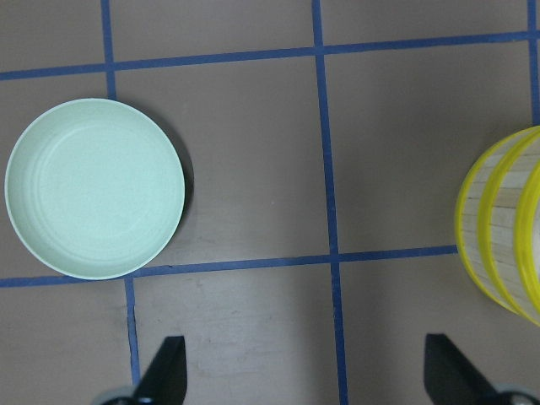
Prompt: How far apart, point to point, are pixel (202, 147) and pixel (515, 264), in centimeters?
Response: 34.0 centimeters

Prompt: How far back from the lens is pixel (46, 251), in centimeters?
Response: 44.0 centimeters

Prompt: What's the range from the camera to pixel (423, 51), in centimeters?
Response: 44.8 centimeters

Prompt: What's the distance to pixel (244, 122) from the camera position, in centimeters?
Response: 45.2 centimeters

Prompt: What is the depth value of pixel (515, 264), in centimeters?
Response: 35.3 centimeters

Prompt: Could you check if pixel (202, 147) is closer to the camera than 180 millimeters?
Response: No

